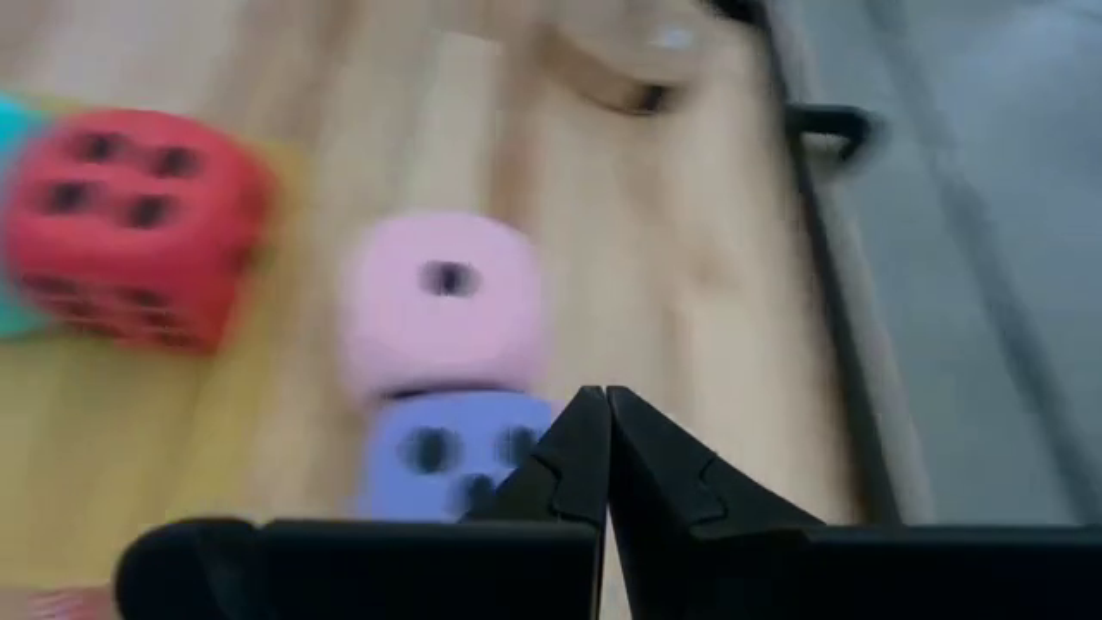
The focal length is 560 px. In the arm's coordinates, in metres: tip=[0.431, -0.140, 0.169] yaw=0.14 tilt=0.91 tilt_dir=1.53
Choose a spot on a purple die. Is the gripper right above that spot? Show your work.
Purple die: pixel (451, 452)
Spot straight below the gripper: (486, 541)
Gap right in the picture ≈ -0.024 m
Gap up in the picture ≈ 0.017 m
Picture right, in the arm's axes = (cos(yaw), sin(yaw)) = (cos(0.14), sin(0.14)) = (0.990, 0.140)
Picture up, in the arm's axes = (-sin(yaw), cos(yaw)) = (-0.140, 0.990)
Move = gap right × picture right + gap up × picture up = -0.024 × (0.990, 0.140) + 0.017 × (-0.140, 0.990) = (-0.026, 0.013) m
New position = tip + move = (0.431, -0.140) + (-0.026, 0.013) = (0.405, -0.127) m
Distance to move = √((-0.026)² + 0.013²) = 0.029 m
Lined up (within 0.02 m)? 0.029 ≥ 0.02, so no
